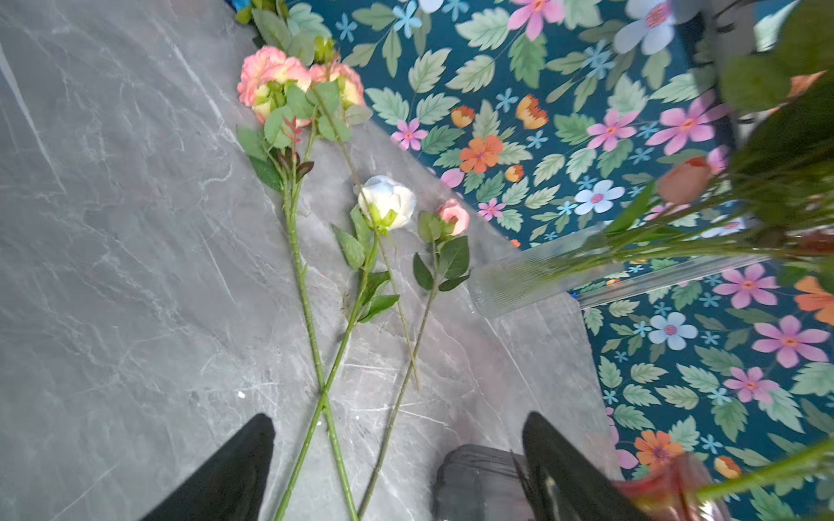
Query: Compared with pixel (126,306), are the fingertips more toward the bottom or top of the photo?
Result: The fingertips are closer to the bottom edge than pixel (126,306).
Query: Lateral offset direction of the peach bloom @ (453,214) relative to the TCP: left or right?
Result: right
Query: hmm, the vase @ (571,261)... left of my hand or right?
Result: The answer is right.
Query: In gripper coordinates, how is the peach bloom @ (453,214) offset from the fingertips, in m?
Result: It's 0.078 meters to the right, 0.055 meters down and 0.376 meters forward in the gripper's frame.
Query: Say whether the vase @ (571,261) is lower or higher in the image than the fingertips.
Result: In the image, the vase @ (571,261) appears higher than the fingertips.
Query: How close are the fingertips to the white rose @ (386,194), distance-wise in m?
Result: 0.284 meters in a straight line.
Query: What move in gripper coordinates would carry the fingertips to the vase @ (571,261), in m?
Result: The TCP reaches the vase @ (571,261) after a tool-frame translation of 0.230 meters to the right, 0.090 meters down and 0.292 meters forward.
